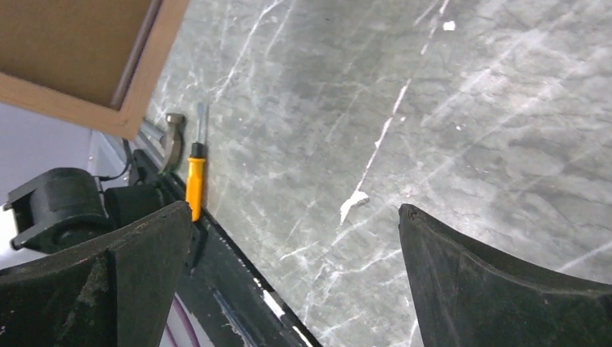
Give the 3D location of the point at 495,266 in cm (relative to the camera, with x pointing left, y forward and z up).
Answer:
(-4.4, 8.1, -2.1)

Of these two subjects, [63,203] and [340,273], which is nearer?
[340,273]

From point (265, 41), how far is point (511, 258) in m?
0.281

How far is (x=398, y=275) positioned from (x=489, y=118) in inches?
4.58

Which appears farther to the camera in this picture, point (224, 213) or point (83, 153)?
point (83, 153)

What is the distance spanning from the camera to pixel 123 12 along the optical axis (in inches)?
8.12

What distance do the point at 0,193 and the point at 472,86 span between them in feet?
2.397

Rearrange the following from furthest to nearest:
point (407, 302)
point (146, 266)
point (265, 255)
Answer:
1. point (265, 255)
2. point (407, 302)
3. point (146, 266)

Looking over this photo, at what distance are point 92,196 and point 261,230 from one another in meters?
0.188

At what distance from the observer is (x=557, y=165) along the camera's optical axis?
0.572ft

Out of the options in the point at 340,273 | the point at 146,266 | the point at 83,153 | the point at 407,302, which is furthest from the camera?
the point at 83,153

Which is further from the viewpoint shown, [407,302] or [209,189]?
[209,189]

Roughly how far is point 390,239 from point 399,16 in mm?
148

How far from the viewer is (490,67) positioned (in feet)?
0.627

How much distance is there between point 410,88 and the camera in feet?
0.736

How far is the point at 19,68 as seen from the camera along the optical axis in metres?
0.186

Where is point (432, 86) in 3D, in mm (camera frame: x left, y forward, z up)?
(-78, 214, 53)

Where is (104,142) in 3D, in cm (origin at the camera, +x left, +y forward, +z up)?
(34.9, 60.6, 5.3)

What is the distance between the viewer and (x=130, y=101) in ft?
0.707

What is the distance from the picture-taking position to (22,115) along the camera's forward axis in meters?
0.553

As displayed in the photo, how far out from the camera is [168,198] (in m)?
0.437

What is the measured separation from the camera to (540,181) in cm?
18.0

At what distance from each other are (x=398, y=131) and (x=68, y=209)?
321 mm
